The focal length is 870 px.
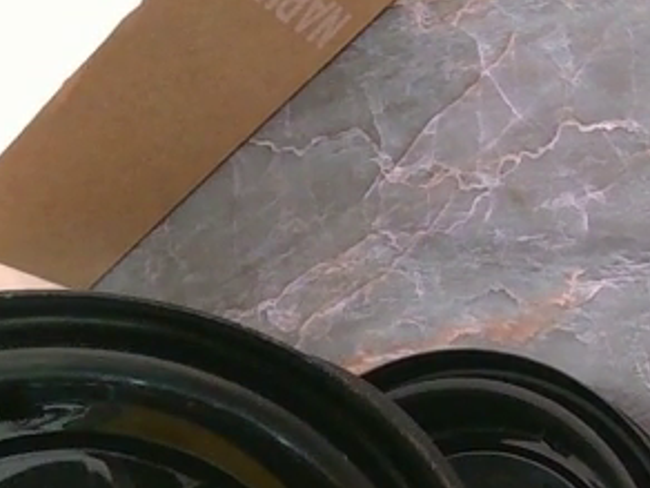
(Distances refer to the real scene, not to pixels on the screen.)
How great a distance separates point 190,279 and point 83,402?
0.161m

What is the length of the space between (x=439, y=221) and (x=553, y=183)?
3.0 cm

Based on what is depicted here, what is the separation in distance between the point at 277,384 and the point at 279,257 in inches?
5.73

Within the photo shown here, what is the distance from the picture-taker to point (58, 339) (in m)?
0.091

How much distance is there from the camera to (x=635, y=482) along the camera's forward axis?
14.1 cm

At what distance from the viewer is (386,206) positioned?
0.224 meters

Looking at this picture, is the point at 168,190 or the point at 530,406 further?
the point at 168,190

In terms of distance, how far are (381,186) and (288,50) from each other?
0.137 feet

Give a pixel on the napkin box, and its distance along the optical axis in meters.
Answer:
(188, 56), 0.217 meters

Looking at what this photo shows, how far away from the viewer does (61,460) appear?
0.338 feet

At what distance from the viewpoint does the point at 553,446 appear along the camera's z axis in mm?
150

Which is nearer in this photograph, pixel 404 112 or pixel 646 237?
pixel 646 237

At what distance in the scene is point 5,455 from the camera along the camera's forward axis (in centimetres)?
10.1

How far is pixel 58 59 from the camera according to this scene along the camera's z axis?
211mm

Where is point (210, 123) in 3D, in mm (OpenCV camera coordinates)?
(-29, -31, 239)

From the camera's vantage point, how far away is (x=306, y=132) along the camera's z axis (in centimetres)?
24.3

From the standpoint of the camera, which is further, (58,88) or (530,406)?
(58,88)

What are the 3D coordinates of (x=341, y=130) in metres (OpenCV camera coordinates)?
(0.005, -0.030, 0.236)
